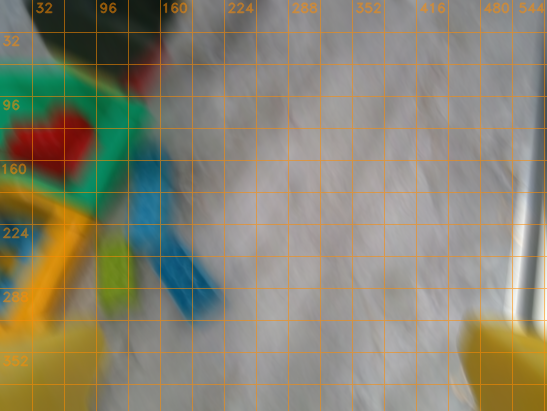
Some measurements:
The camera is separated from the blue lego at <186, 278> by 29.0 centimetres.
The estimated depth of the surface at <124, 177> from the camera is 37.6 centimetres.
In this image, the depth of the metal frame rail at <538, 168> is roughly 27.2 centimetres.
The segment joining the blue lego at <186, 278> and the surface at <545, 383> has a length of 25.7 centimetres.
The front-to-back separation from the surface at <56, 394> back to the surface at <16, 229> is 27.2 centimetres.
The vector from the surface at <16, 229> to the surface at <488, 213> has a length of 42.0 centimetres.
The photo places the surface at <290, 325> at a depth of 27.1 centimetres.
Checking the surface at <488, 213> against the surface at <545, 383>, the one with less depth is the surface at <545, 383>.
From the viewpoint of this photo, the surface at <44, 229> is 34.9 centimetres away.
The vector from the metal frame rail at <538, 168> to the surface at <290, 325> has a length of 22.6 centimetres.
